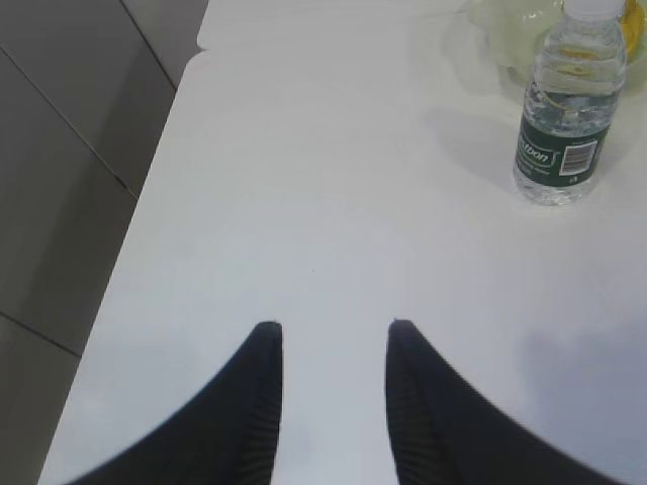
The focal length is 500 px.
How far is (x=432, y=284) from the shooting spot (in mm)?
388

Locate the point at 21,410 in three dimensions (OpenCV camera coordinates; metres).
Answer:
(-0.493, 0.301, 0.819)

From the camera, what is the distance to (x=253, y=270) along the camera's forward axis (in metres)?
0.432

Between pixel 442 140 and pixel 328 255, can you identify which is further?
pixel 442 140

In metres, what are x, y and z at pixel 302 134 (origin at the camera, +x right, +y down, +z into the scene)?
(-0.022, -0.095, 0.515)

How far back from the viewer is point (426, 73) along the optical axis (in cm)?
52.7

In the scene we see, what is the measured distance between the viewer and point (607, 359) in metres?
0.331

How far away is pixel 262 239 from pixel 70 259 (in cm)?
69.4

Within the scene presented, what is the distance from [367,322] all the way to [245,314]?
4.02 inches

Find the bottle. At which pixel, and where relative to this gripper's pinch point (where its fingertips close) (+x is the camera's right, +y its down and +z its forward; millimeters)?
(566, 112), offset (156, -106, 208)

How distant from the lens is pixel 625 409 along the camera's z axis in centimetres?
31.2

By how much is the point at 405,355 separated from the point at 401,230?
1.076ft

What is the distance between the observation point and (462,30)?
553 mm

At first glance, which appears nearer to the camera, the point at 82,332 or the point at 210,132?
the point at 210,132

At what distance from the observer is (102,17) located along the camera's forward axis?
118.8 cm

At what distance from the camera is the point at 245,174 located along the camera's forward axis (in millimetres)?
500

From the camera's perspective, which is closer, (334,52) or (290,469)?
(290,469)

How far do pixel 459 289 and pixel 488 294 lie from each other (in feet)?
0.070
